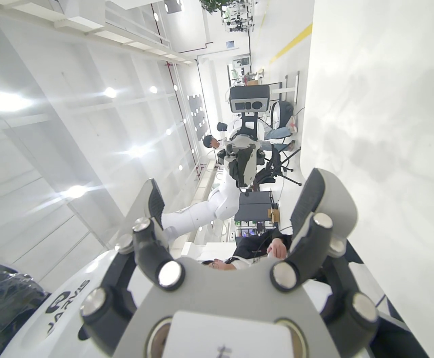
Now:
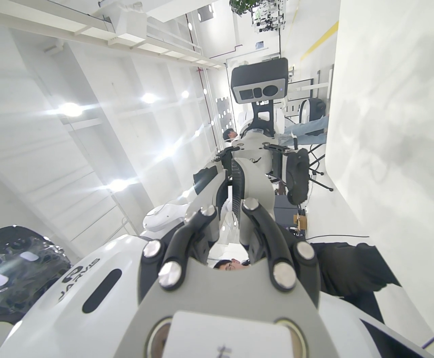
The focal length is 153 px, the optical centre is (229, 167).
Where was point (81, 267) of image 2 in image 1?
[68, 292]
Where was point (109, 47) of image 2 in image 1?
[56, 30]
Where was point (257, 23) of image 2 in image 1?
[228, 23]
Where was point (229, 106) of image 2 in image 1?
[202, 104]
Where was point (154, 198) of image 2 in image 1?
[122, 204]
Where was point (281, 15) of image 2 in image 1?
[250, 17]
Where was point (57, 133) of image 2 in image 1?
out of view
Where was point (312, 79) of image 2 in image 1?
[280, 83]
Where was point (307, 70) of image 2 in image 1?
[276, 73]
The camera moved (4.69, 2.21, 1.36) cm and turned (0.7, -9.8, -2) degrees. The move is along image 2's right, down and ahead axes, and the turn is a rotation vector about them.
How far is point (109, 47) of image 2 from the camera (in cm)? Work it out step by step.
Match in image 1: (56, 30)
Lens distortion: small
With the camera's turn undone = (56, 30) rotated by (-0.7, 9.8, 2) degrees = (111, 49)
Shift in x = 111 - 109 = 2 px, too small to triangulate
Depth by eye ≈ 381.2 cm
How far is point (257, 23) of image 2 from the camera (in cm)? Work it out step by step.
Match in image 1: (228, 23)
Lens distortion: small
With the camera's turn undone = (228, 23) rotated by (-0.7, 9.8, 2) degrees = (259, 25)
Shift in x = 259 - 257 = 2 px, too small to triangulate
Depth by eye ≈ 510.3 cm
